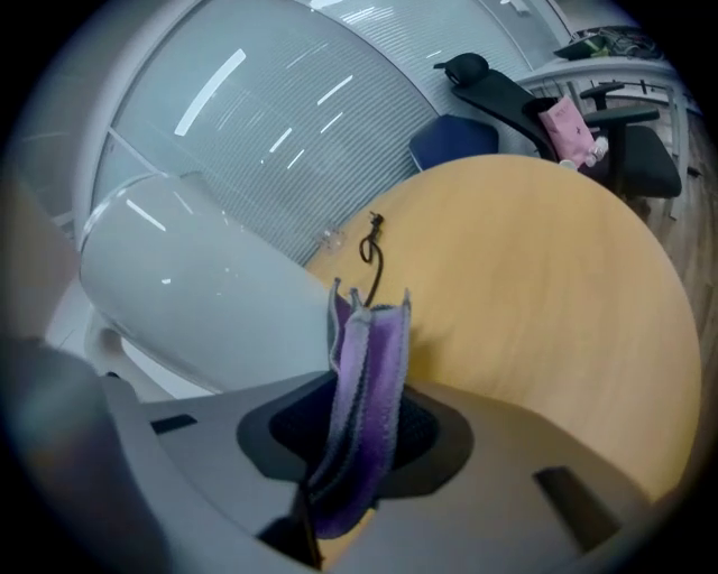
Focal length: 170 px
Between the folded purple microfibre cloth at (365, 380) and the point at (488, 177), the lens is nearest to the folded purple microfibre cloth at (365, 380).
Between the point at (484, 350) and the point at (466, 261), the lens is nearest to the point at (484, 350).
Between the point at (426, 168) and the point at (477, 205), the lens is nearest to the point at (477, 205).
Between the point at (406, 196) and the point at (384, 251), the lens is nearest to the point at (384, 251).
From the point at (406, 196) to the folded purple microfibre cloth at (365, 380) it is 0.437 metres.
